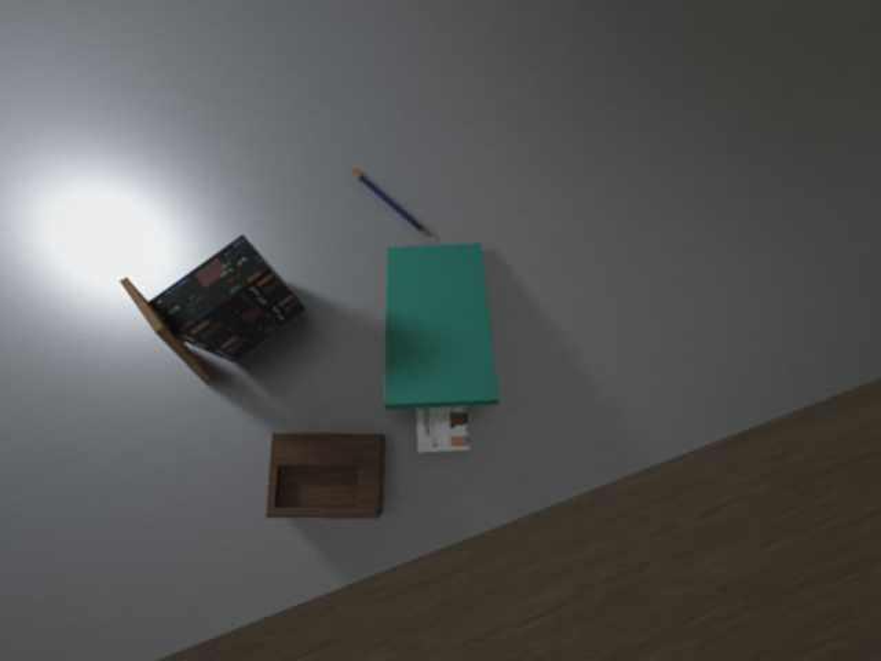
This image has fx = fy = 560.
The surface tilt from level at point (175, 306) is 0°.
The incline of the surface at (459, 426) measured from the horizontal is 0°.
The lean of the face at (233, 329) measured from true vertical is 0°.
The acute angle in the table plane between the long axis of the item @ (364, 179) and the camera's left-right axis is 42°.
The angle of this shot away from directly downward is 12°.
